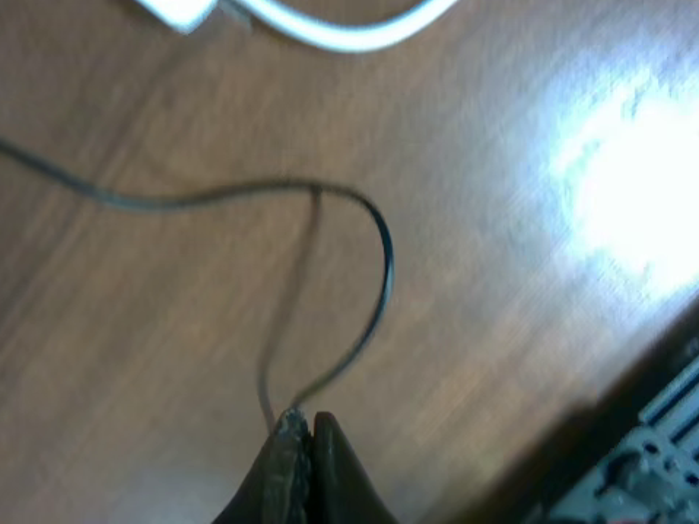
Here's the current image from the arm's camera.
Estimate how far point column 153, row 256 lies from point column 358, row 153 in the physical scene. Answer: ~13.0 cm.
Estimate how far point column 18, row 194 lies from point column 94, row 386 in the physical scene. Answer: ~12.2 cm.
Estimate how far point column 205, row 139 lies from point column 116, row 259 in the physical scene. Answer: ~8.7 cm.
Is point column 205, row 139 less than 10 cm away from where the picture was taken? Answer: No.
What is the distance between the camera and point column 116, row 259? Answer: ~26.4 cm.
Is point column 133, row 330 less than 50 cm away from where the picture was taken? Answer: Yes.
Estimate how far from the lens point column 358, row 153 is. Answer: ~26.0 cm.
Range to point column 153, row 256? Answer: ~26.5 cm.
